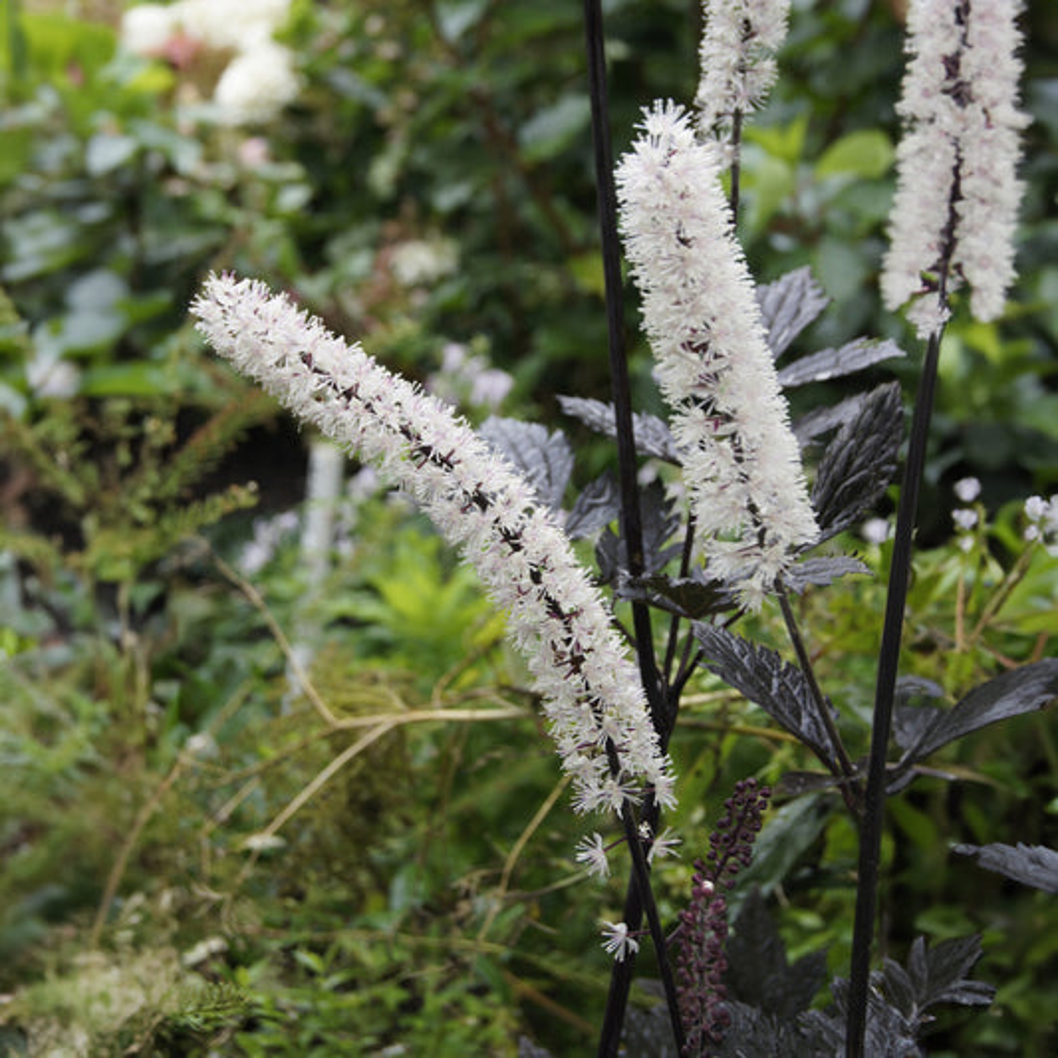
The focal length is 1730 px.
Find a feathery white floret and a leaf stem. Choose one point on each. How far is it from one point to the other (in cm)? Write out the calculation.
Feathery white floret: pixel (467, 523), depth ≈ 39.5 cm
Leaf stem: pixel (820, 703), depth ≈ 43.8 cm
Gap across the image ≈ 9.9 cm
Depth gap = 43.8 − 39.5 = 4.3 cm
Total distance = √(gap across the image² + depth gap²) = √(9.9² + 4.3²) = 10.8 cm
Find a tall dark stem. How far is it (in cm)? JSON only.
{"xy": [888, 703], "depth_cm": 42.3}
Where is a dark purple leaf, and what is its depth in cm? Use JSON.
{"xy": [858, 461], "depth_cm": 44.9}
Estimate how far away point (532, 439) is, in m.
0.529
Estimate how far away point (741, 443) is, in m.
0.391
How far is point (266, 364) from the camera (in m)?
0.390
